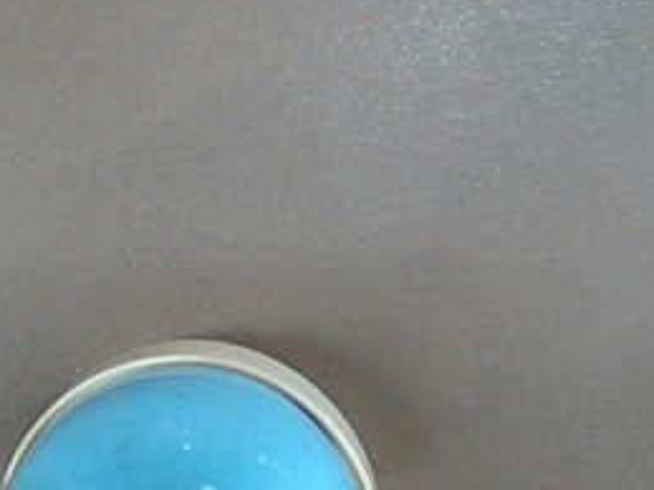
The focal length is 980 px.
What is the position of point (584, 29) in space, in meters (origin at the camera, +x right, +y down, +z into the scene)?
(0.043, -0.036, 0.166)

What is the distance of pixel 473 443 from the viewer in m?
0.169

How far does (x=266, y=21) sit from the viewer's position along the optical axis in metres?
0.166

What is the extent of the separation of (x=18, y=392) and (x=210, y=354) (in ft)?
0.117

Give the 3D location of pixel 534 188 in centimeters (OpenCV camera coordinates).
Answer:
(3.4, -1.0, 16.7)

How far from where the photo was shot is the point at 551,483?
0.170m

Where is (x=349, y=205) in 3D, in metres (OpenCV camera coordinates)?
(0.004, -0.007, 0.167)

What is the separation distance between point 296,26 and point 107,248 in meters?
0.050

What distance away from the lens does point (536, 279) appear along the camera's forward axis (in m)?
0.168

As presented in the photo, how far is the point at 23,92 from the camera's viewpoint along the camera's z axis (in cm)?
16.6

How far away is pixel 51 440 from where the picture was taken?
14.3 cm

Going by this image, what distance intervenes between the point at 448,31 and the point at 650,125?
0.121 ft

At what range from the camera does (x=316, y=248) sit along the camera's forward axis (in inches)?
6.59

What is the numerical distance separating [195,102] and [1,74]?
0.114 feet

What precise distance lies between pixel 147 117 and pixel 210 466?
0.062m

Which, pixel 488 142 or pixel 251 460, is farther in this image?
pixel 488 142

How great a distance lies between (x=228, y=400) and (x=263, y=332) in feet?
0.087

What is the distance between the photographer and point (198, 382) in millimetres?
145

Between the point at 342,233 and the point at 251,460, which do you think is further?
the point at 342,233

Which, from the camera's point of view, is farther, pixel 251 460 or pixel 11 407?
pixel 11 407

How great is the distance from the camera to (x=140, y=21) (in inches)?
6.51
